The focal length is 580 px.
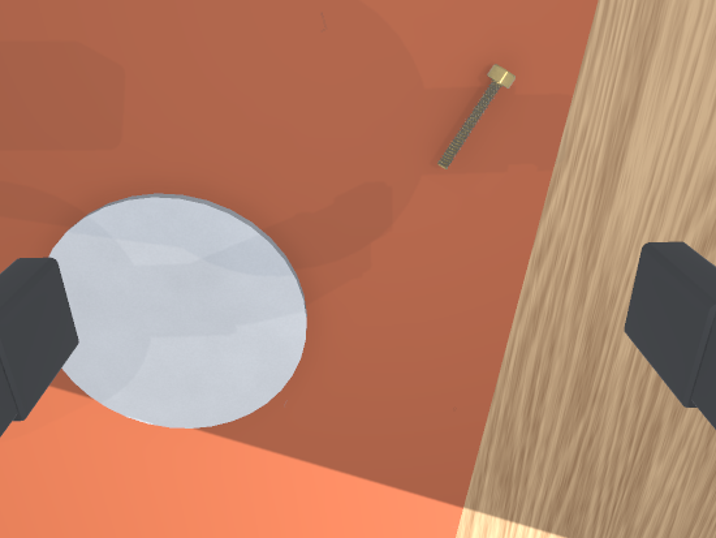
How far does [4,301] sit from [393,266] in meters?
0.136

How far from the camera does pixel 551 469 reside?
0.248m

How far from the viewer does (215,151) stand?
0.182 metres

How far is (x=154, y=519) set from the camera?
0.819 feet

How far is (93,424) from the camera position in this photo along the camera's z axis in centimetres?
22.6

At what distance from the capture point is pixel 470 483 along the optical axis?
249 mm

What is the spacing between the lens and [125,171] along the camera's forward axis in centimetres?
18.4

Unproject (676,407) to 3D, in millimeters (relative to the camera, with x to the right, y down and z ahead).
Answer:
(126, 54, 236)

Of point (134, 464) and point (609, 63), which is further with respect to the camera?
point (134, 464)

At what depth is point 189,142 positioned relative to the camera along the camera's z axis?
0.181 meters

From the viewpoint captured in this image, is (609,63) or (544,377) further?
(544,377)

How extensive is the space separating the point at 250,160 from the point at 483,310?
0.321 ft

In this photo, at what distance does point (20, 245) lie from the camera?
0.193 metres

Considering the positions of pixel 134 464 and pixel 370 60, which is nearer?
pixel 370 60

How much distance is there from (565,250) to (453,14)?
0.088m

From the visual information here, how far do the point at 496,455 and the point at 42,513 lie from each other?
0.194 m

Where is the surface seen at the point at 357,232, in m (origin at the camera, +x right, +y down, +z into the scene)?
(0.000, -0.012, 0.197)
